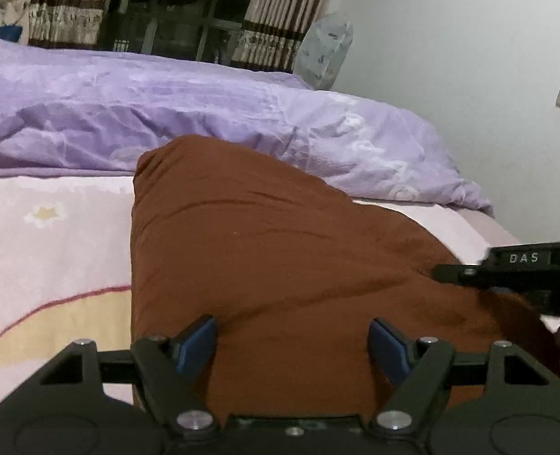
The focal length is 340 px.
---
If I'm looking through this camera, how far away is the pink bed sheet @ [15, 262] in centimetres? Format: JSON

{"estimate_cm": 24.6}

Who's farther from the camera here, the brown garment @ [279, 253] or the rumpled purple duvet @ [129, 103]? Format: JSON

{"estimate": "rumpled purple duvet"}

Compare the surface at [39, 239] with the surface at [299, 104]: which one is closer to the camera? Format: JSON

{"estimate": "surface at [39, 239]"}

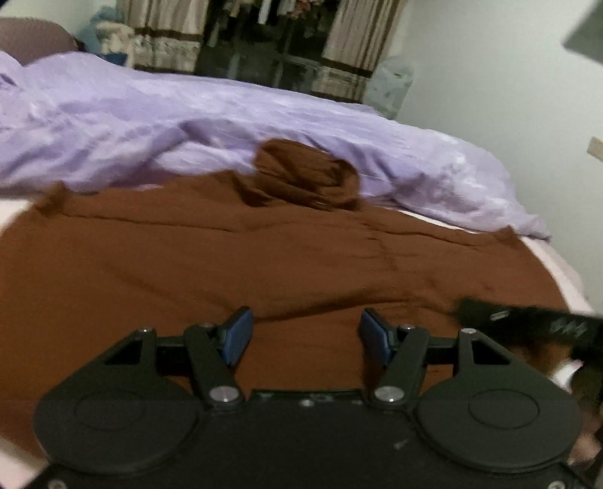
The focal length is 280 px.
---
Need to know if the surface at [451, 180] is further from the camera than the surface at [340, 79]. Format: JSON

{"estimate": false}

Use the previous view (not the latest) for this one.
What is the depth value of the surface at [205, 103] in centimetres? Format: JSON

{"estimate_cm": 52.1}

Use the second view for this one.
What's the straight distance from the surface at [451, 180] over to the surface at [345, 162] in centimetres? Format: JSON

{"estimate_cm": 21.9}

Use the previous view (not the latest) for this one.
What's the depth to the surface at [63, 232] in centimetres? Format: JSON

{"estimate_cm": 30.5}

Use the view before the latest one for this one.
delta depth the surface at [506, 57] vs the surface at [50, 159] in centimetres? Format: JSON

{"estimate_cm": 74.1}

